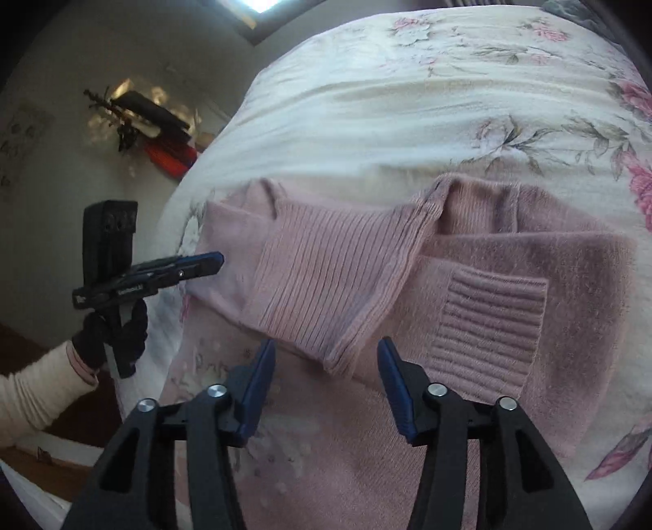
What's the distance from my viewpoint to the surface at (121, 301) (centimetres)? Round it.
The camera is 16 centimetres from the surface at (121, 301).

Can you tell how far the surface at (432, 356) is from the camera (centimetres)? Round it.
Depth: 16 centimetres.

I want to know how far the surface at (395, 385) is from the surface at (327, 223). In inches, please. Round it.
approx 7 inches

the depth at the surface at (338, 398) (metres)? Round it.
0.20 metres.

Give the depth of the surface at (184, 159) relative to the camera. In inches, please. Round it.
The surface at (184, 159) sits about 67 inches away.

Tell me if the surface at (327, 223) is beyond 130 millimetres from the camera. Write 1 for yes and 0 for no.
1

